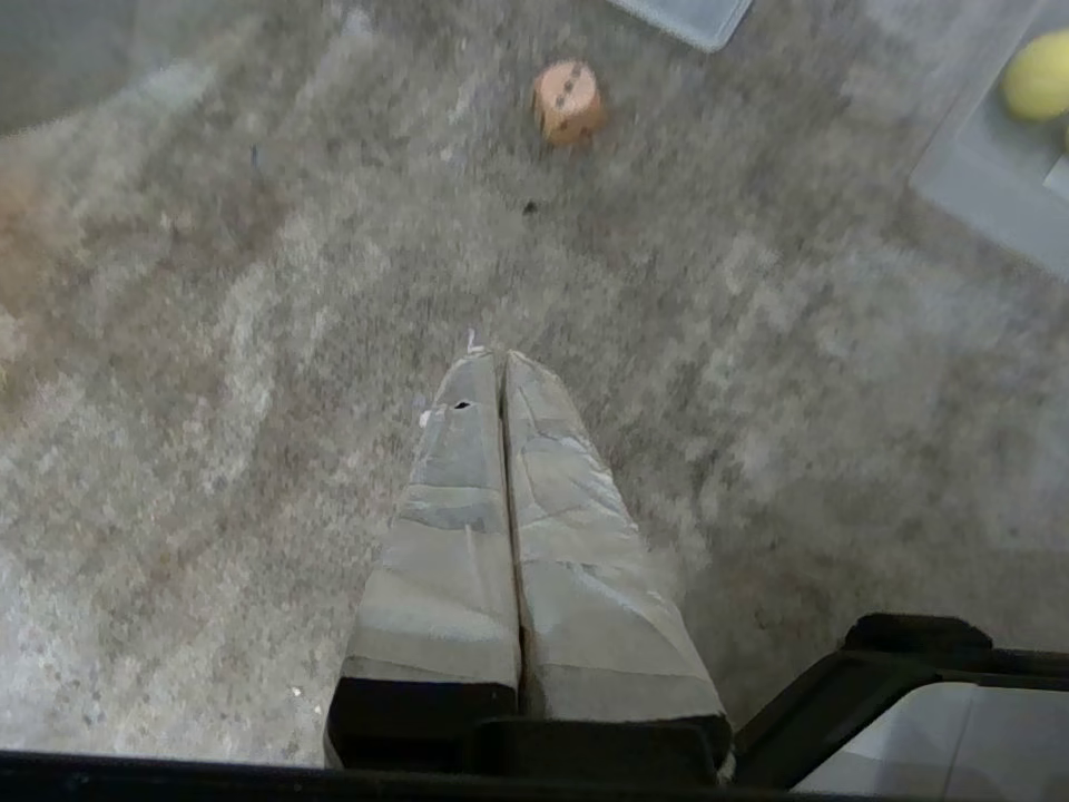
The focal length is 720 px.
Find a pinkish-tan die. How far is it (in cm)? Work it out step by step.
Location: (568, 107)
Opposite edges: (555, 64), (578, 140)
Size in pixels = sqrt((578 - 555)^2 + (140 - 64)^2) = 79 px
True size: about 6.5 cm
Depth = focal length * true size / size in pixels = 720 * 6.5 / 79 = 59.2 cm
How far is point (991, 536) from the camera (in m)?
0.599
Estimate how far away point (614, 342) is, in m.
0.625
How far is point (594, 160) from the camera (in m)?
0.645
